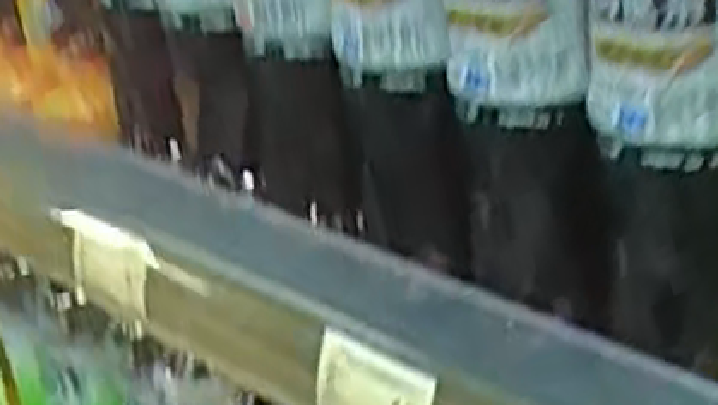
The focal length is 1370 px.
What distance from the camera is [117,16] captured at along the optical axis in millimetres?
689

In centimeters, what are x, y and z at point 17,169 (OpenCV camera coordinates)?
(-19.2, -2.0, 81.1)

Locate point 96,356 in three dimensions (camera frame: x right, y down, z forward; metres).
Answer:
(-0.150, 0.088, 0.826)

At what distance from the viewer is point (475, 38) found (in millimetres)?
452

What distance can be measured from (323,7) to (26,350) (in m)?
0.430

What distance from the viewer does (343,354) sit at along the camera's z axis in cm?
55.3

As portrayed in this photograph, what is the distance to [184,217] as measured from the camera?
2.129ft

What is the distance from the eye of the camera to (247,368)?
2.015ft

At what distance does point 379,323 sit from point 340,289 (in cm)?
2.4

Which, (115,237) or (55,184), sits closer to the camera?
(115,237)

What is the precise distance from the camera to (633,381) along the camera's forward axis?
0.457 metres

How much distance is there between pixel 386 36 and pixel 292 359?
0.149 meters

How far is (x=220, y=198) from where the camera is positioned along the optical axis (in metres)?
0.628

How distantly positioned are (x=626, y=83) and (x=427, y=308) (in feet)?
0.522

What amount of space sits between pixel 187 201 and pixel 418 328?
5.93 inches

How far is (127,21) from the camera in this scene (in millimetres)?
691

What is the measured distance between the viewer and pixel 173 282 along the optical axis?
65.8 cm

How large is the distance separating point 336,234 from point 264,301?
6.2 cm

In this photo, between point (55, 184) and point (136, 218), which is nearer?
point (136, 218)

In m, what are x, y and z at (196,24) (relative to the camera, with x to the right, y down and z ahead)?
(-0.074, -0.081, 0.638)
